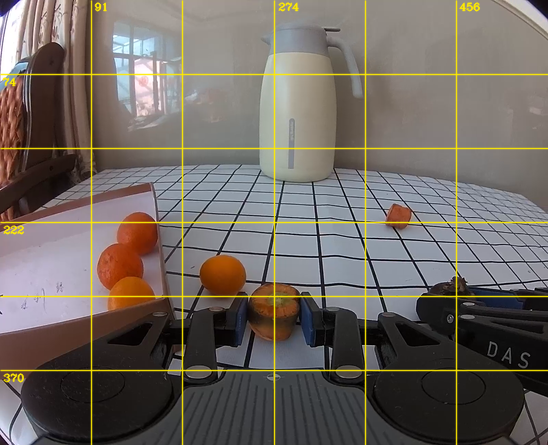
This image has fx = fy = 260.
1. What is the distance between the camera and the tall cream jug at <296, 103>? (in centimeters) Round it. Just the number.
35
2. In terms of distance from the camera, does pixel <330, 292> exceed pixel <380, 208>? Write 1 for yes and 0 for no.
0
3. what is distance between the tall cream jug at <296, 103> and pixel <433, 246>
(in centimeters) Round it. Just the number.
27
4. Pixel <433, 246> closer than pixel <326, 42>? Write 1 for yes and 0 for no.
1
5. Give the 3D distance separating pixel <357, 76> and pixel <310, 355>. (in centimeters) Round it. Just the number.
39
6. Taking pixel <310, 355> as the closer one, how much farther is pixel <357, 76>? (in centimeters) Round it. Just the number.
19
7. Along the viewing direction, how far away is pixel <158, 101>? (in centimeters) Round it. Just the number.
49
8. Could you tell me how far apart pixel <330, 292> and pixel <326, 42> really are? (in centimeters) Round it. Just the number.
38
